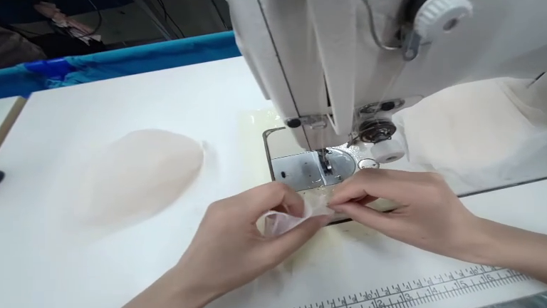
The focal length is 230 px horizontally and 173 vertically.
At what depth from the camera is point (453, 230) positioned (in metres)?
0.124

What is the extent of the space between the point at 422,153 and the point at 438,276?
0.168 metres

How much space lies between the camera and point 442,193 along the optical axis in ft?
0.403

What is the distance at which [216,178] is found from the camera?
0.297 meters

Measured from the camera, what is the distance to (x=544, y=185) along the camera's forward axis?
0.188 metres

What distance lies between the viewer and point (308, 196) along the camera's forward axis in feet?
0.816

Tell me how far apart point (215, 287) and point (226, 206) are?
0.072 meters

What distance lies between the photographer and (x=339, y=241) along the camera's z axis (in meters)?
0.207

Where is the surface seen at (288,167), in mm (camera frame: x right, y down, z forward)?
(19, 22, 280)

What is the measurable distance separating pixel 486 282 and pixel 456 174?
13.6cm

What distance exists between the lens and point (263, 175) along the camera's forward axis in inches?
11.22

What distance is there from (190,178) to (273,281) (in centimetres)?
17.7

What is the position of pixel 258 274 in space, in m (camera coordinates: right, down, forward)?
(-0.011, 0.110, 0.152)

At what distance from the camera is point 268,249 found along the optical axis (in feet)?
0.506

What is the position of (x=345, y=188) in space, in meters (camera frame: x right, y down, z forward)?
(0.053, 0.034, 0.159)

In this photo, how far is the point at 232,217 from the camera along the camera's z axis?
0.157 meters
